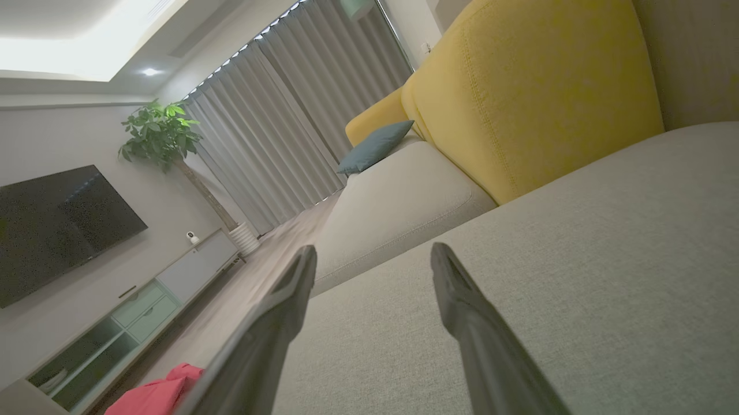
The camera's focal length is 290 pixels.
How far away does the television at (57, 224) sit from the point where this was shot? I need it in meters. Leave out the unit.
2.01
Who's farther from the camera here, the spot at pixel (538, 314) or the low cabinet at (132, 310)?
low cabinet at (132, 310)
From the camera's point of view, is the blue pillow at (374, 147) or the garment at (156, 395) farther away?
blue pillow
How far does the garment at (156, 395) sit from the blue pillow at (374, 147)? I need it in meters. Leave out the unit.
1.57
